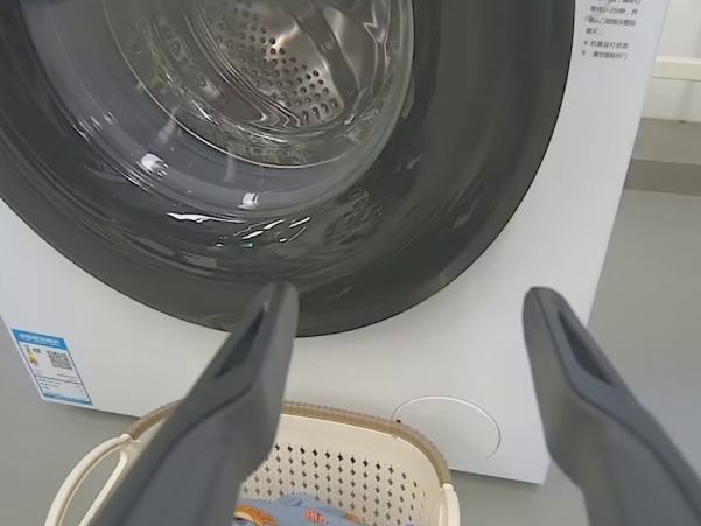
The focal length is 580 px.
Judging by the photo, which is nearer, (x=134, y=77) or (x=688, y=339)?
(x=134, y=77)

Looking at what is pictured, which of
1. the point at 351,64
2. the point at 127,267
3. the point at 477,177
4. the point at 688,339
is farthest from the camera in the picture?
the point at 688,339

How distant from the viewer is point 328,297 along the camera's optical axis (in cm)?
44.2

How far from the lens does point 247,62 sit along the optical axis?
0.443m

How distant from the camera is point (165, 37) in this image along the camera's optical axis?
446 mm

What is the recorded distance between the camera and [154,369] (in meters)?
0.611

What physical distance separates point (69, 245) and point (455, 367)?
13.55 inches

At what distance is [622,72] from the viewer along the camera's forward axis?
1.108ft

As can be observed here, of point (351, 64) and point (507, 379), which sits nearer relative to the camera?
point (351, 64)

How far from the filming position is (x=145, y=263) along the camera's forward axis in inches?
19.01

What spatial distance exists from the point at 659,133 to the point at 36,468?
1.220 metres

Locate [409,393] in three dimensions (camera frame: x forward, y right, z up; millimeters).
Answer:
(544, 56, -121)

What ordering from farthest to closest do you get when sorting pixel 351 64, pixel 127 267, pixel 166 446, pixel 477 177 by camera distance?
pixel 127 267
pixel 351 64
pixel 477 177
pixel 166 446

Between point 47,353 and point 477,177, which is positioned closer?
point 477,177

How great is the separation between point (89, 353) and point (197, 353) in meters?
0.127

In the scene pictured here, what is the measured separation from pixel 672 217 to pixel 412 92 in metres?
0.868

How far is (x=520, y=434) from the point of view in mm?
539

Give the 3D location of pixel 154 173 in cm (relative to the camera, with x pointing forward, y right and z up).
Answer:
(48.1, -16.1, 7.4)

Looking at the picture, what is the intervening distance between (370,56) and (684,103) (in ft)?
3.574

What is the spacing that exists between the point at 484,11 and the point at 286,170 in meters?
0.220

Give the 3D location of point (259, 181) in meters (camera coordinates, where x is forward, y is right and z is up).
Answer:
(0.482, -0.076, 0.068)

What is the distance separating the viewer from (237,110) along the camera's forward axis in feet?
1.530

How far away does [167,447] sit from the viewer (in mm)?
72
